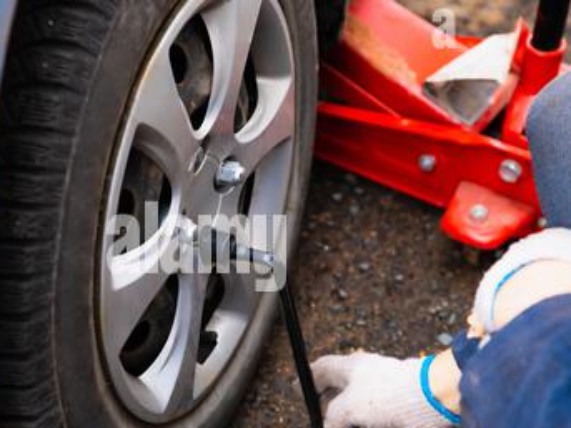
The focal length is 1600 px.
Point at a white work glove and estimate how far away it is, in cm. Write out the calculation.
Pixel: (373, 405)
Opposite edges: (318, 392), (450, 423)
Apparent span = √((450 - 318)² + (423 - 392)²) = 136 px
True span ≈ 11.9 cm
Distance from the camera = focal length · true span / apparent span = 1600 · 11.9 / 136 = 140.0 cm
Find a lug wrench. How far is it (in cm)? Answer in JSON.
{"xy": [293, 340], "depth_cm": 151.8}
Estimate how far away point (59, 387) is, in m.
1.329
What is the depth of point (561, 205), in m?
1.230
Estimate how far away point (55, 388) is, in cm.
132.7
